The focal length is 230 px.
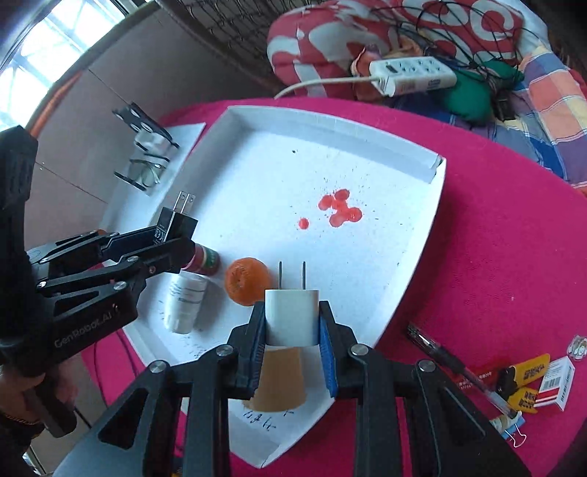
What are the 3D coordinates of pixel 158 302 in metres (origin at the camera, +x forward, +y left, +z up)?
(0.238, 0.164, -0.067)

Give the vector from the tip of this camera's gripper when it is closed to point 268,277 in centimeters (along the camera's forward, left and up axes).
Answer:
(5.5, 2.0, 1.2)

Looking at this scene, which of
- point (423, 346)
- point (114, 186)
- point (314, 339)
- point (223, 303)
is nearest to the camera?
point (314, 339)

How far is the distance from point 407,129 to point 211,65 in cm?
50.5

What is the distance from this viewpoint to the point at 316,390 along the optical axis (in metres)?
0.161

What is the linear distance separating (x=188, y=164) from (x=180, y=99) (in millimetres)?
318

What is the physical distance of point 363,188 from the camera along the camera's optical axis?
19.4cm

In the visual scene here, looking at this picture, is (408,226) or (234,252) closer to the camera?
(408,226)

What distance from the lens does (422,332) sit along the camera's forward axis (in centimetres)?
14.4

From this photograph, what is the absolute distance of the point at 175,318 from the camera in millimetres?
186

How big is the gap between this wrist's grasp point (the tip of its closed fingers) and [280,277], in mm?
68

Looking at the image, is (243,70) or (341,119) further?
(243,70)

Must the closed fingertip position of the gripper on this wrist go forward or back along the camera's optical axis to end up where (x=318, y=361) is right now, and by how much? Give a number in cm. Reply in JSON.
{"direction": "forward", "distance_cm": 3.9}

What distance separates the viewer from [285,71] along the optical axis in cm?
24.1

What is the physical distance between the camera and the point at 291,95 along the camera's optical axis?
26.2cm

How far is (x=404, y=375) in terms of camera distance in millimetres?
63

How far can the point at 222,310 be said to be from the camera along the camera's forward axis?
20.6 cm

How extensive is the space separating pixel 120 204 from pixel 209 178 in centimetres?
23.5

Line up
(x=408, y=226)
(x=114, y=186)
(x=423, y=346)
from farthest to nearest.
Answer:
(x=114, y=186) > (x=408, y=226) > (x=423, y=346)

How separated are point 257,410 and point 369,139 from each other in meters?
0.235

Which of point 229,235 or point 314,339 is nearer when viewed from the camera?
point 314,339

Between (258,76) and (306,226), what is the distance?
0.249m

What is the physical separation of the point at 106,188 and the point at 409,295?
532 millimetres

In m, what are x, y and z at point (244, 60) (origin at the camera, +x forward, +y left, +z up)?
(0.249, 0.072, 0.285)

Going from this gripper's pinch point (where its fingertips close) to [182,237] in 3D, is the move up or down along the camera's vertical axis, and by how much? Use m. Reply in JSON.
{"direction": "up", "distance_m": 0.044}

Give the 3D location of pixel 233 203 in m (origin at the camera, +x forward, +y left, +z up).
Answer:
(0.237, 0.062, 0.049)

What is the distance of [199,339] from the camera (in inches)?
8.15
